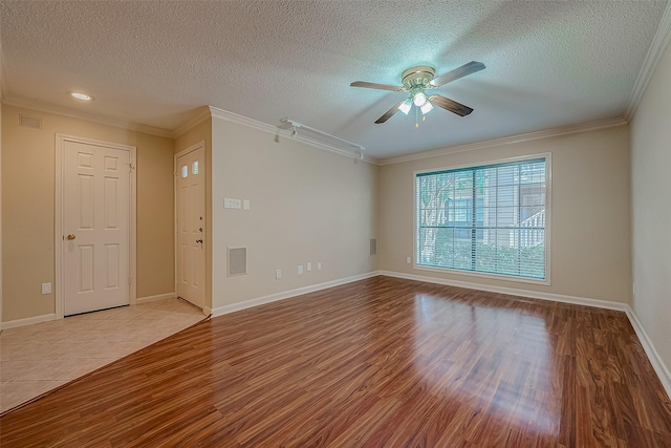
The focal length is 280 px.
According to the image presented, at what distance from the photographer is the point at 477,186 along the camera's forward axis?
4.88m

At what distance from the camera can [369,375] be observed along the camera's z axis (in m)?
2.12

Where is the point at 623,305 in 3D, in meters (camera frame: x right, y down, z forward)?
(3.72, 1.06, 3.60)

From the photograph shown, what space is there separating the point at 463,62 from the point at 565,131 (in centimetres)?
273

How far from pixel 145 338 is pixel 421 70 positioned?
366 cm

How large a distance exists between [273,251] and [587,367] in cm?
355

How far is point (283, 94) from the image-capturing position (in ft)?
9.87

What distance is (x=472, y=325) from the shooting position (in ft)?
10.2

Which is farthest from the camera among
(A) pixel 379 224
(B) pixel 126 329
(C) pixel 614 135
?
(A) pixel 379 224

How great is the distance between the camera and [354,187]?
555 cm

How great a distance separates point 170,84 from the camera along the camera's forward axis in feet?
9.00

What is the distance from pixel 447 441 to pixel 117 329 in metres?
3.30

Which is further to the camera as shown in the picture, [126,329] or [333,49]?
[126,329]

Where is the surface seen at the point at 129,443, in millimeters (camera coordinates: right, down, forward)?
(-1083, 1152, 1462)

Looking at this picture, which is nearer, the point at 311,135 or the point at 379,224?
the point at 311,135

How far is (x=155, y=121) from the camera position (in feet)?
12.3

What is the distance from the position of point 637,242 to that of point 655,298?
1.05 m

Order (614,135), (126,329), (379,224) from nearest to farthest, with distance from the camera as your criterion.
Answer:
(126,329) < (614,135) < (379,224)

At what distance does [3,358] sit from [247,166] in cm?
289

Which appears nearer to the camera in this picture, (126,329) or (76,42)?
(76,42)

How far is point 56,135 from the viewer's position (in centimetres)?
330

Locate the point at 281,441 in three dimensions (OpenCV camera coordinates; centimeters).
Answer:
(-29, 115, 148)

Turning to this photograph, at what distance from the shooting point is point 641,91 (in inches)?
109
